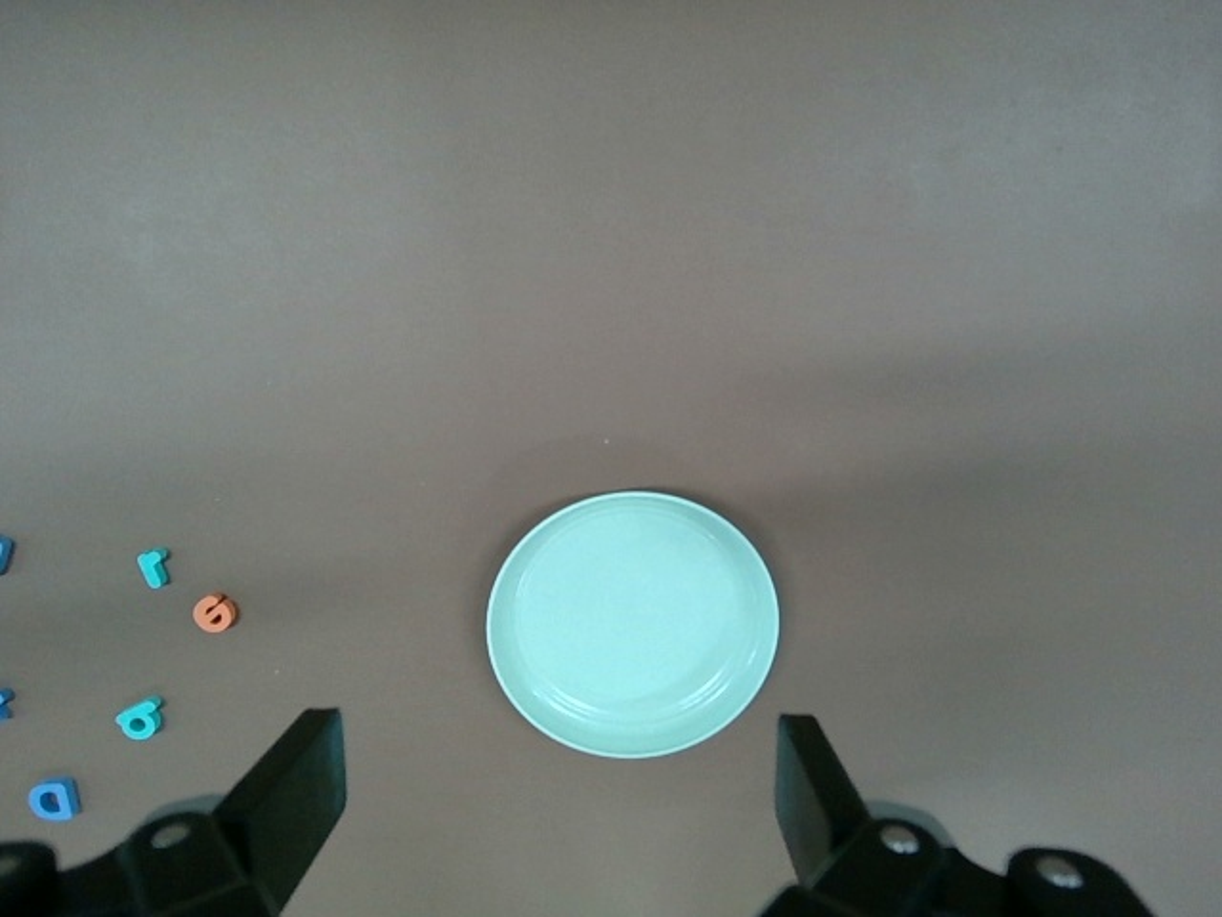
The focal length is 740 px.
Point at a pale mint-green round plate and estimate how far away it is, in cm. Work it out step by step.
Position in the image: (634, 616)
Edge pixels: (487, 624), (778, 624)
Apparent size = 778 - 487 = 291 px
Actual size ≈ 19.8 cm
Distance from the camera = focal length · actual size / apparent size = 740 · 19.8 / 291 = 50.4 cm
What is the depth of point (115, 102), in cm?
43.3
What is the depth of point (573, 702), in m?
0.530
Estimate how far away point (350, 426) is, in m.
0.484
